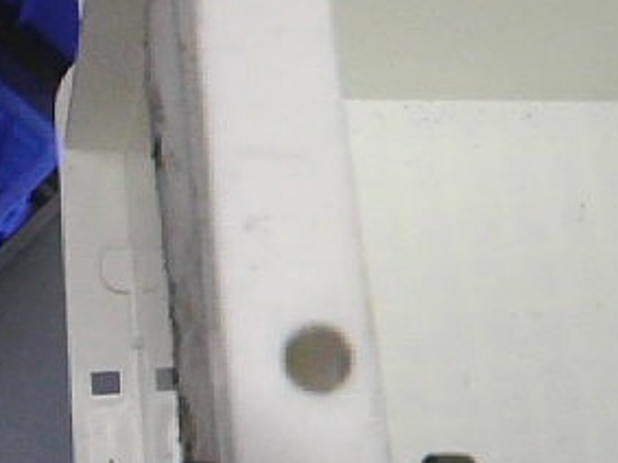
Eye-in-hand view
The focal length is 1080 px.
At what distance from the camera does the point at (252, 132) appear?
Approx. 4.0 inches
For this image, determine the depth of the point at (269, 392).
Approx. 3.7 inches
Estimate the distance from the camera to the point at (605, 402).
Approx. 13.0 inches
Which is closest to the camera between the point at (584, 450) and the point at (328, 210)?
The point at (328, 210)
Distance between the point at (252, 132) and the point at (466, 372) please
Approx. 9.1 inches
How far away from the viewer does the point at (494, 62) sit?
Approx. 12.9 inches
depth of the point at (466, 372)
Approx. 12.6 inches
Measure the point at (494, 62) to the point at (584, 450), straight line.
Approx. 4.8 inches
